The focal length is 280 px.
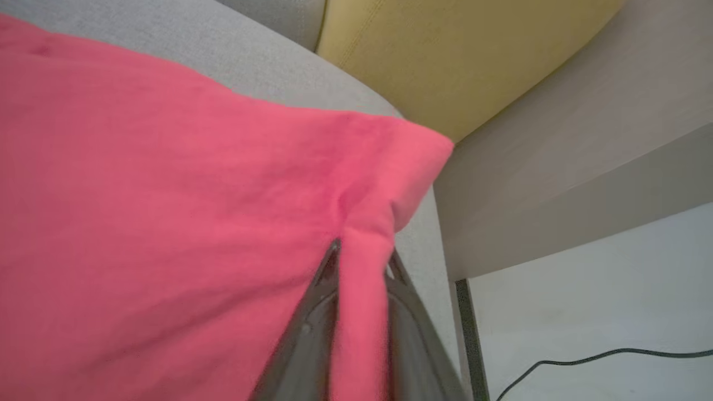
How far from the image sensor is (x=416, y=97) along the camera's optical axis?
1.451ft

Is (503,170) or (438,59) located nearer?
(438,59)

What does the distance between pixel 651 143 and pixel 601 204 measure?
0.350 feet

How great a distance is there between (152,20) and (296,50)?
146mm

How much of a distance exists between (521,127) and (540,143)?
0.049 metres

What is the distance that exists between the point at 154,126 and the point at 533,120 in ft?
1.642

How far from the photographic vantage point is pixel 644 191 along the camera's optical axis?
0.354m

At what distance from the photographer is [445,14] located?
13.33 inches

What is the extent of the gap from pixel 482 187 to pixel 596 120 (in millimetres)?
184

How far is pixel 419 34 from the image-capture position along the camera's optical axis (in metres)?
0.361

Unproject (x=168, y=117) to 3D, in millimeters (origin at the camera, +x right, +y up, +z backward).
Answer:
(-110, 61, -157)

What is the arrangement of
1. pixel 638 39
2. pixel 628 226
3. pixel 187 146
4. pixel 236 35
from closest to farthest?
pixel 187 146 < pixel 236 35 < pixel 638 39 < pixel 628 226

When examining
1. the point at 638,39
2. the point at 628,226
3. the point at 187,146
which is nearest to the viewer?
the point at 187,146

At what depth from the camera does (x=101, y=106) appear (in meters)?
0.144

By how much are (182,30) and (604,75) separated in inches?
19.71

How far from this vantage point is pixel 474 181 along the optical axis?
20.21 inches

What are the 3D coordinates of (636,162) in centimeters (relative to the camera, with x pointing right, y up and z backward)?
(33.6, 7.3, -31.6)

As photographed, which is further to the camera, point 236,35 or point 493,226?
point 493,226

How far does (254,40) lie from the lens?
279 millimetres

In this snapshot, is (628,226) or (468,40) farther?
(628,226)

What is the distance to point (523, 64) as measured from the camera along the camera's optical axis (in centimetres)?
39.0

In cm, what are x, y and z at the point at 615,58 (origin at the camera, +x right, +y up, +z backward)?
(34.4, 21.9, -34.6)

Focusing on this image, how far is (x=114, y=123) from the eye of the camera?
0.143 meters
